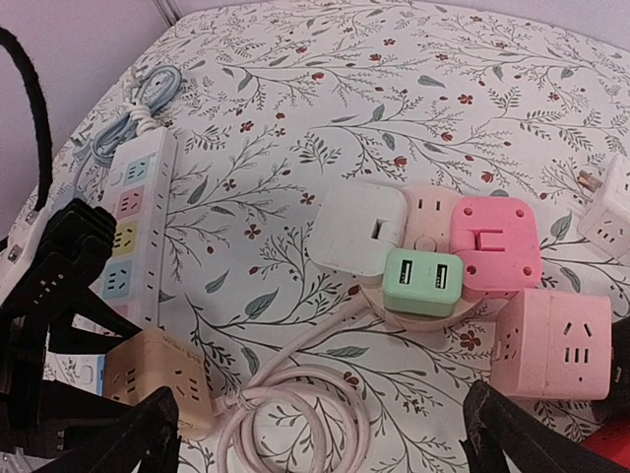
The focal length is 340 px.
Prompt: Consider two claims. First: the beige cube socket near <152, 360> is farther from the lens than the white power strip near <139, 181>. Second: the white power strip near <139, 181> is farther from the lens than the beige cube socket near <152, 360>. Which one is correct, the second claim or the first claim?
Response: The second claim.

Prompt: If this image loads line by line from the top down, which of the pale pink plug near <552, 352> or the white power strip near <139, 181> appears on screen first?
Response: The white power strip.

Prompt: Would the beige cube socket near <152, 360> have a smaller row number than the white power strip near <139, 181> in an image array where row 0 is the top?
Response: No.

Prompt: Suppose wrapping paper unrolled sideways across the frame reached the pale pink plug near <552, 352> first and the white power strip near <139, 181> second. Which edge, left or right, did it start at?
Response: Right.

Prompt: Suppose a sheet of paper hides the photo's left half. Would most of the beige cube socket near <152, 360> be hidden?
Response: Yes.

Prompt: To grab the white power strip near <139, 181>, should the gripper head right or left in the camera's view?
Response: Left.

